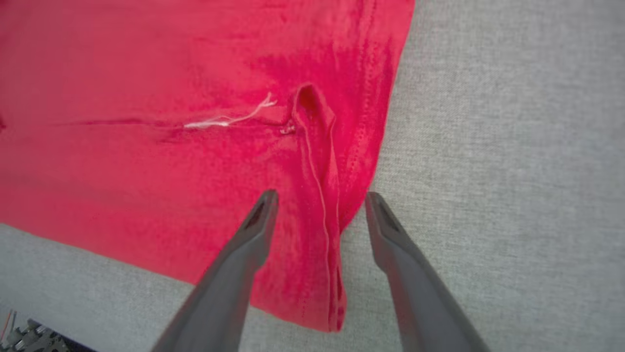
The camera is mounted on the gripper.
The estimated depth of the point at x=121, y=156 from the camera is 14.8 centimeters.
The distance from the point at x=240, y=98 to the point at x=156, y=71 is 6.5 centimeters.
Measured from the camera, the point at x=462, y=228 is 11.3 centimeters away.
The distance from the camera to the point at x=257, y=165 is 13.1 centimeters.
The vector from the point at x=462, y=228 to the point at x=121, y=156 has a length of 19.8 centimeters.
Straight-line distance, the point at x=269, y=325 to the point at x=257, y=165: 8.7 centimeters.
